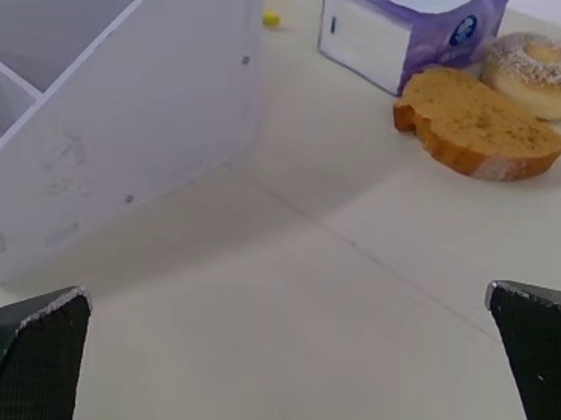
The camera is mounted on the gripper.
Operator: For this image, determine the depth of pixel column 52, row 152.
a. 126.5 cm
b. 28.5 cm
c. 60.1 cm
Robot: b
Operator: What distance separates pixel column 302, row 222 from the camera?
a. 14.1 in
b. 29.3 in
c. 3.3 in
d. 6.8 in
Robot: a
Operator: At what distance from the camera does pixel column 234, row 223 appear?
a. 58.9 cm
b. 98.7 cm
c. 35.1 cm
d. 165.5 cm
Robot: c
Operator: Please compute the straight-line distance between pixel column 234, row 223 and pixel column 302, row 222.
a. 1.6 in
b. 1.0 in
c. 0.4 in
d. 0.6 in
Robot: a
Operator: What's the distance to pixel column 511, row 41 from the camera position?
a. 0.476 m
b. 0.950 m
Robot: a
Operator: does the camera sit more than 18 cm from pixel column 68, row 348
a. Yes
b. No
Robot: b
